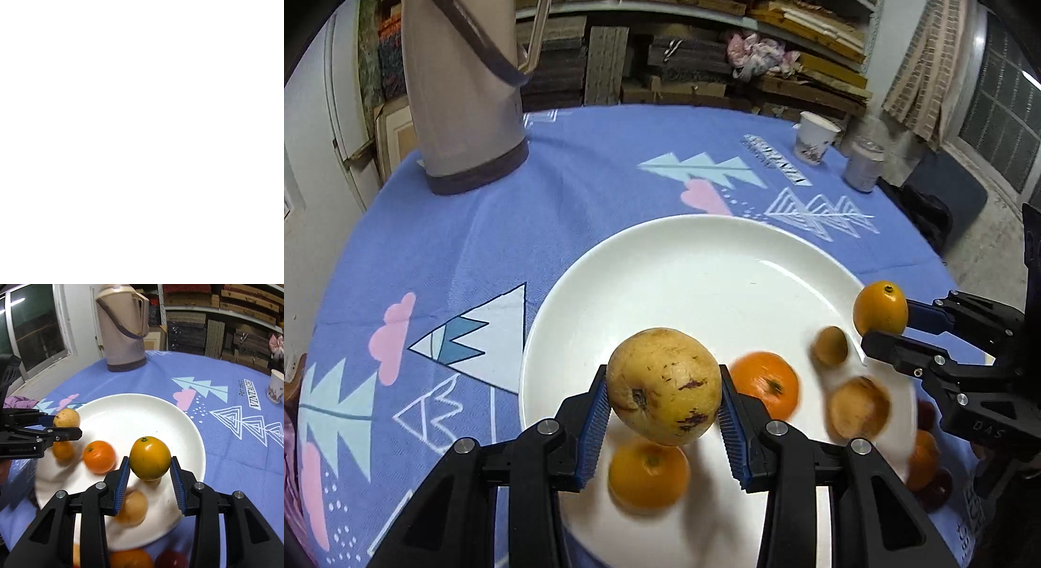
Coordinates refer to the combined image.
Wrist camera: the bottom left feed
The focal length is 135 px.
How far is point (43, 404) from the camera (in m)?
0.349
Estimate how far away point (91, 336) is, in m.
1.151
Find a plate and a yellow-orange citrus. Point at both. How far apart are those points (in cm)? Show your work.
Plate: at (129, 410), depth ≈ 25.5 cm
Yellow-orange citrus: at (149, 458), depth ≈ 10.9 cm
Gap across the image ≈ 6.9 cm
Depth gap = 25.5 - 10.9 = 14.6 cm
Total distance = sqrt(gap across the image^2 + depth gap^2) = sqrt(6.9^2 + 14.6^2) = 16.1 cm
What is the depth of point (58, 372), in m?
1.046
